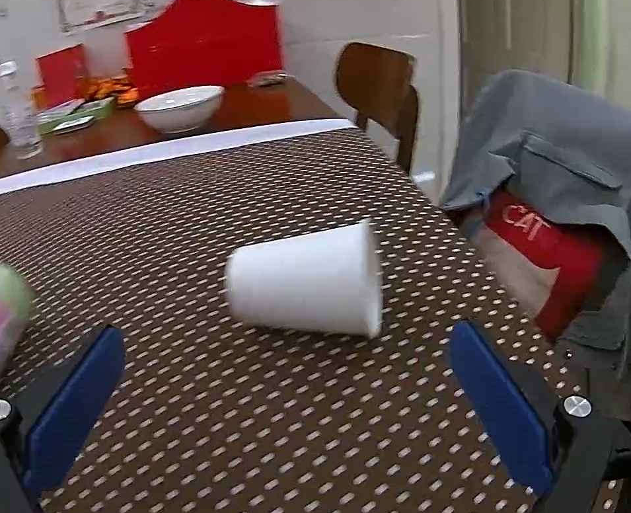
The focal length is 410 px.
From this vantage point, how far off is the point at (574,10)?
roughly 1378 mm
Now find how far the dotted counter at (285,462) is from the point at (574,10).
roughly 2120 mm
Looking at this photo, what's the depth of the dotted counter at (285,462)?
roughly 192 mm
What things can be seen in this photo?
White cup, dotted tablecloth, table, bowl, clear bottle, wooden chair, grey cloth, red items, blue gripper pads
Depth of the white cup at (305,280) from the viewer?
roughly 233 mm
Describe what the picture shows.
A white cup lies on its side on a brown dotted tablecloth between two blue gripper pads, with a bowl, a clear bottle and a wooden chair in the background.
